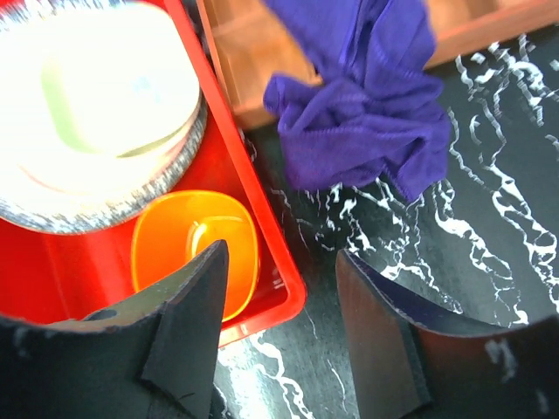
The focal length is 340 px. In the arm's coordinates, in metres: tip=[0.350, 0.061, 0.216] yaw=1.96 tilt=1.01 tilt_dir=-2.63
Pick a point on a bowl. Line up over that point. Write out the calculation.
Bowl: at (183, 222)
Where the gripper would land: (321, 258)
Offset right in the image ≈ -0.130 m
Offset up in the image ≈ 0.035 m
Image right, in the arm's axes = (cos(yaw), sin(yaw)) = (cos(1.96), sin(1.96)) = (-0.379, 0.925)
Image up, in the arm's axes = (-sin(yaw), cos(yaw)) = (-0.925, -0.379)
Move = offset right × image right + offset up × image up = -0.130 × (-0.379, 0.925) + 0.035 × (-0.925, -0.379) = (0.017, -0.134) m
Target = tip + move = (0.350, 0.061) + (0.017, -0.134) = (0.367, -0.073) m
Distance to move = √(0.017² + (-0.134)²) = 0.135 m
Lined up already (within 0.02 m)? 0.135 ≥ 0.02, so no
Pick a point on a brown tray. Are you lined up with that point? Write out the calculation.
Brown tray: at (251, 45)
Where the gripper would land: (321, 258)
Offset right in the image ≈ -0.070 m
Offset up in the image ≈ 0.230 m
Image right, in the arm's axes = (cos(yaw), sin(yaw)) = (cos(1.96), sin(1.96)) = (-0.379, 0.925)
Image up, in the arm's axes = (-sin(yaw), cos(yaw)) = (-0.925, -0.379)
Move = offset right × image right + offset up × image up = -0.070 × (-0.379, 0.925) + 0.230 × (-0.925, -0.379) = (-0.186, -0.152) m
Target = tip + move = (0.350, 0.061) + (-0.186, -0.152) = (0.164, -0.091) m
Distance to move = √((-0.186)² + (-0.152)²) = 0.240 m
Lined up (within 0.02 m)? 0.240 ≥ 0.02, so no
